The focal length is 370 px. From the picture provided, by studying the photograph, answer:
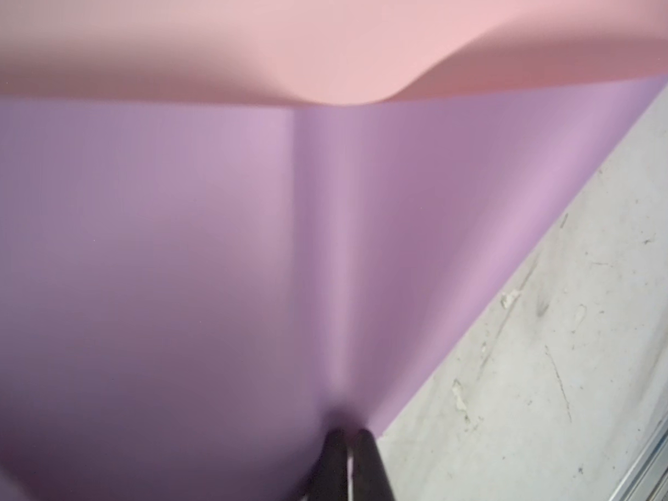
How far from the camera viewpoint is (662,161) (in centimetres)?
13.7

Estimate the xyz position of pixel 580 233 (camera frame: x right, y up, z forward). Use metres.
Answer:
(0.086, 0.006, 0.124)

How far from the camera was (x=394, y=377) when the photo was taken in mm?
103

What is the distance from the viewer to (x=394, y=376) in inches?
4.06

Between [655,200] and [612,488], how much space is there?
13.5 cm

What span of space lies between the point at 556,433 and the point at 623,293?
0.06 meters

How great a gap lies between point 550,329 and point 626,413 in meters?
0.09

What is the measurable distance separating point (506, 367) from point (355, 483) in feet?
0.23

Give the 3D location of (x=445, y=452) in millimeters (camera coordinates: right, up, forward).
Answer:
(36, -61, 119)

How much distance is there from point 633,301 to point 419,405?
0.365ft

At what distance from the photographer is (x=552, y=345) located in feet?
0.43

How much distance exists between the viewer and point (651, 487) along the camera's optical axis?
0.20 meters

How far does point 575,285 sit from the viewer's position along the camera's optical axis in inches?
5.11

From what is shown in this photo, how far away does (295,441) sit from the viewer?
0.09m

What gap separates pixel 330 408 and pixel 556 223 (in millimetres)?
90

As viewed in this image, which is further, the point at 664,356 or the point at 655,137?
the point at 664,356

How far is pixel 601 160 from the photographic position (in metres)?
0.12

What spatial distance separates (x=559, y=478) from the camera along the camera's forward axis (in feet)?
0.51

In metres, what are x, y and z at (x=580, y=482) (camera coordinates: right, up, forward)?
(0.111, -0.097, 0.162)
